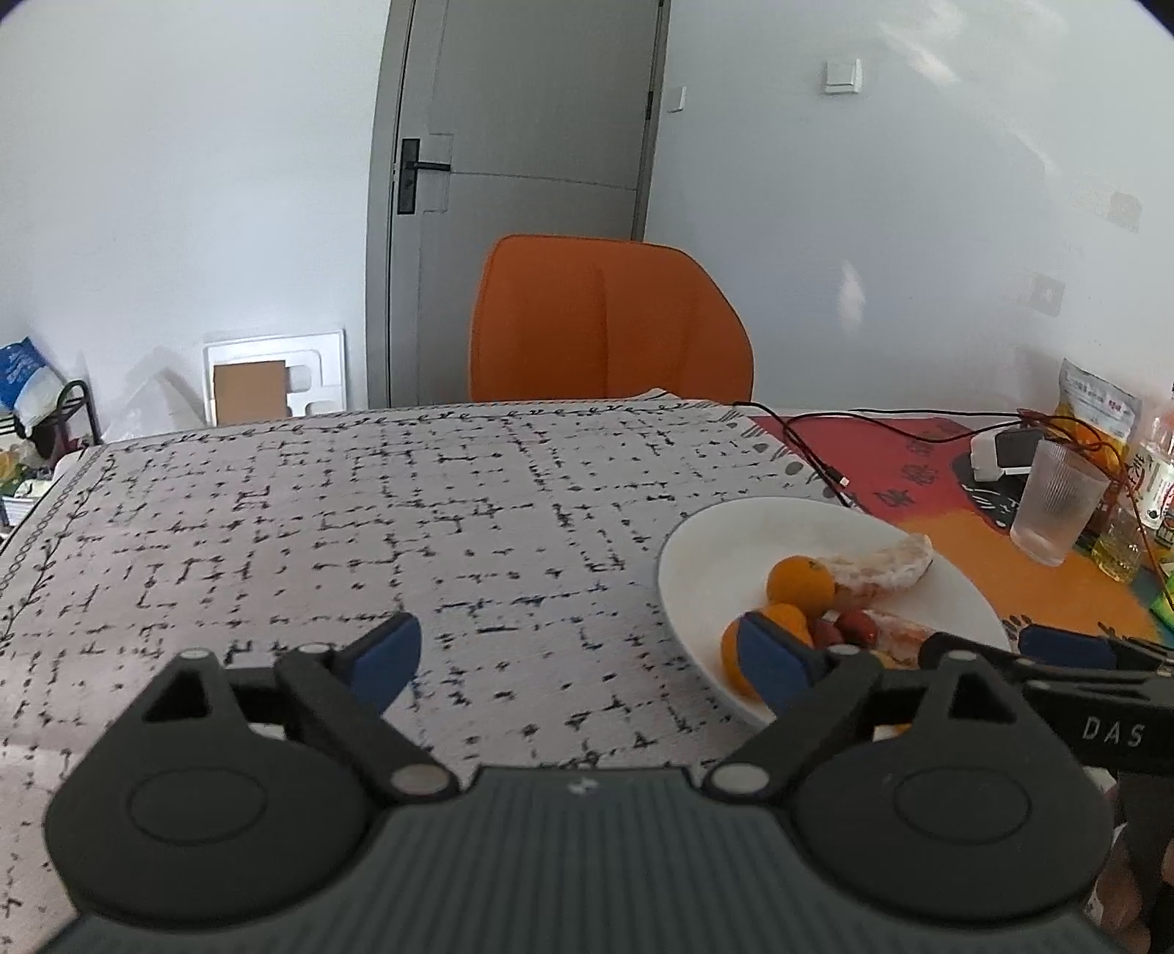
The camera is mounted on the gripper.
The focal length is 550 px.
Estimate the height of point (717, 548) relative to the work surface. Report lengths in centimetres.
It's 2.7 centimeters up.
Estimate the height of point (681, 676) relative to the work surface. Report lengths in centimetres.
It's 0.0 centimeters up.
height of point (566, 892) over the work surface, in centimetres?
It's 13.8 centimeters up.
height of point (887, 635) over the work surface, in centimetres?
Its height is 2.2 centimeters.
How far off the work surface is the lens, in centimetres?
The camera is at 19.2 centimeters.
